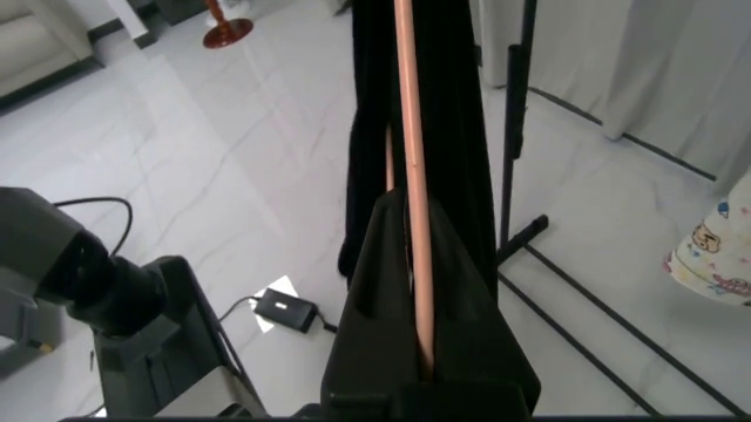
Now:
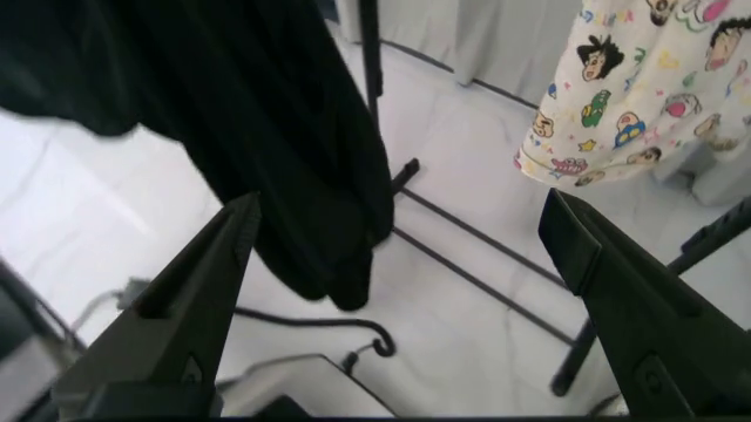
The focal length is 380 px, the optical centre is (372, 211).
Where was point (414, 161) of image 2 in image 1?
[544, 217]
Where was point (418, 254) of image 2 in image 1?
[535, 319]
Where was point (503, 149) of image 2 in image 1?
[653, 217]
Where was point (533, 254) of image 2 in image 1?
[675, 349]
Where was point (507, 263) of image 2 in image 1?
[640, 350]
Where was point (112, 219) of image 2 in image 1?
[260, 231]
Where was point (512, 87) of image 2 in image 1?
[673, 147]
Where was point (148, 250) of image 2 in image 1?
[284, 264]
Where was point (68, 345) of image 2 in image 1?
[238, 377]
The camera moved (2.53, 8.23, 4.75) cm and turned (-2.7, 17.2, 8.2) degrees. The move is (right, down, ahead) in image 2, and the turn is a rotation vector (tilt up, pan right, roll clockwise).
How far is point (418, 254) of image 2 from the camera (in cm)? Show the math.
Match in image 1: (535, 319)
Lens distortion: small
Corrected for the turn = (535, 319) rotated by (2.7, -17.2, -8.2) degrees = (422, 278)
Shift in y = 278 - 254 = 24 px
Pixels from centre = 278 - 211 = 67 px
Depth = (focal length · move down - pixels from centre · move ahead) / shift = (380 · 8.23 - 67 · 4.75) / 24 = (3127.4 - 318.25) / 24 = 2809.15 / 24 = 117.0 cm
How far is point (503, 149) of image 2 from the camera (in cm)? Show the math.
Match in image 1: (653, 217)
Lens distortion: small
Corrected for the turn = (653, 217) rotated by (2.7, -17.2, -8.2) degrees = (503, 173)
Shift in y = 173 - 149 = 24 px
Pixels from centre = 173 - 211 = -38 px
Depth = (focal length · move down - pixels from centre · move ahead) / shift = (380 · 8.23 - (-38) · 4.75) / 24 = (3127.4 - (-180.5)) / 24 = 3307.9 / 24 = 137.8 cm
